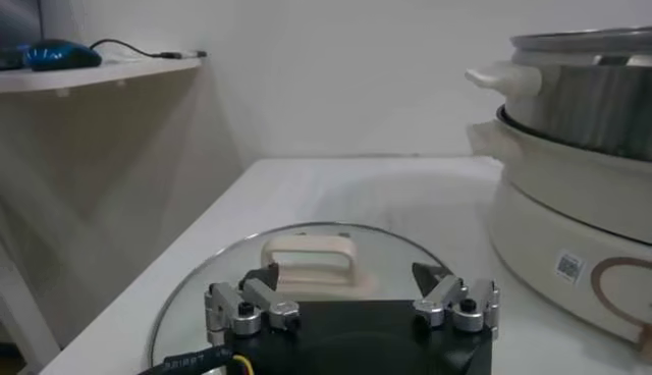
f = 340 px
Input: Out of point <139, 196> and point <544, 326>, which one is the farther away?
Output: point <139, 196>
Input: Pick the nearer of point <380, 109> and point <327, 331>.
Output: point <327, 331>
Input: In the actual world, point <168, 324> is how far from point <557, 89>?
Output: about 14.7 in
